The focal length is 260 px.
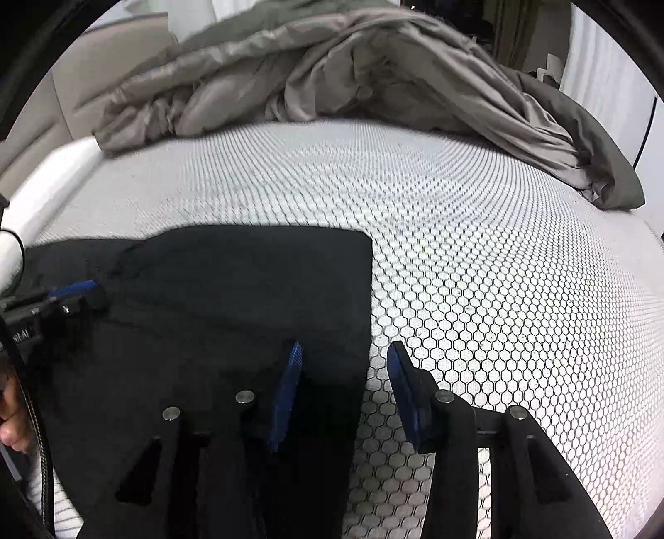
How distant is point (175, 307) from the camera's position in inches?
6.05

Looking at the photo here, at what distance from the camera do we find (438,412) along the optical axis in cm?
6.7

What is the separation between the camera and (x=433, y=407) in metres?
0.069

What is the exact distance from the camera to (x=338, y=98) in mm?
410

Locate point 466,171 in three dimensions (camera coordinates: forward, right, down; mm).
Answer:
(299, 180, -156)

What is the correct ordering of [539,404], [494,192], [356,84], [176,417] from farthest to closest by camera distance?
[356,84] > [494,192] > [539,404] > [176,417]

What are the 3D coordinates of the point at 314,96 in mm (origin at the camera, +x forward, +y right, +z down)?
(401, -44, -366)

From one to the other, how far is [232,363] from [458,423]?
0.119 m

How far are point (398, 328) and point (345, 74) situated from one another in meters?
0.467

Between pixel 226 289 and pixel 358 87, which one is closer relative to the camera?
pixel 226 289

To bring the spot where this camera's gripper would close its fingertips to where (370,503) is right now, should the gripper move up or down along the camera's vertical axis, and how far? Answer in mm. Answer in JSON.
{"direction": "down", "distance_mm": 78}

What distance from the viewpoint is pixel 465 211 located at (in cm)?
24.0

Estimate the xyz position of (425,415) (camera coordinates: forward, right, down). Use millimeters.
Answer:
(66, 27, 39)

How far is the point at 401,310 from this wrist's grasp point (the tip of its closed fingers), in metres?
0.062

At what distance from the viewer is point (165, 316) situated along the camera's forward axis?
0.148m

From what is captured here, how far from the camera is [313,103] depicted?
0.415 m

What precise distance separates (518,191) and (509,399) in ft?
0.969

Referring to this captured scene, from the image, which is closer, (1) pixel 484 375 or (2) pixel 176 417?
(2) pixel 176 417

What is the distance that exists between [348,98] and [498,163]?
30.8 centimetres

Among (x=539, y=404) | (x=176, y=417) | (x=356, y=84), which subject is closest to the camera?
(x=176, y=417)

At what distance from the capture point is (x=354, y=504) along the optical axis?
3.79 inches

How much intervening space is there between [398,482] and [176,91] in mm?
682

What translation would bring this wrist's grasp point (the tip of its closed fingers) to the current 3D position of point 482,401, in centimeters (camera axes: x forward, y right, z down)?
(0.1, 9.0, 3.7)

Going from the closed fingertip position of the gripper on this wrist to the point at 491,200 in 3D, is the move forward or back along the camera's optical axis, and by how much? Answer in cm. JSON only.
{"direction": "forward", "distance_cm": 12.8}

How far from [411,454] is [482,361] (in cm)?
7.7

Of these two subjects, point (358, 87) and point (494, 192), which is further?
point (358, 87)

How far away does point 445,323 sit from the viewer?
0.535ft
